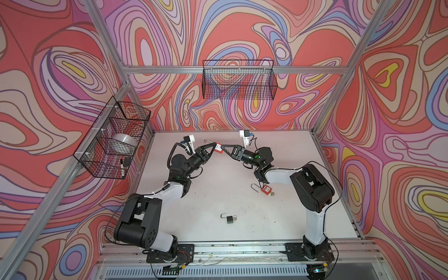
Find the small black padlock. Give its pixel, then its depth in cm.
(230, 219), 83.1 cm
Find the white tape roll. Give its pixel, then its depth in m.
(120, 142), 0.703 m
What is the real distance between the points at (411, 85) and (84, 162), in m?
1.232
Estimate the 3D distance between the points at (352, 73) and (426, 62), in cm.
36.0
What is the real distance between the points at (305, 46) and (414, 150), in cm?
63.9
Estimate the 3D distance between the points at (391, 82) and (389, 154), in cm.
29.5
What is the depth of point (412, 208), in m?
0.616
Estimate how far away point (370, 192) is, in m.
0.796
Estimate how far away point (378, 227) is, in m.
0.761
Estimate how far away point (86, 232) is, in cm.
68.1
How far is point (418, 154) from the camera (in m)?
0.596
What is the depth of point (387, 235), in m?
0.711
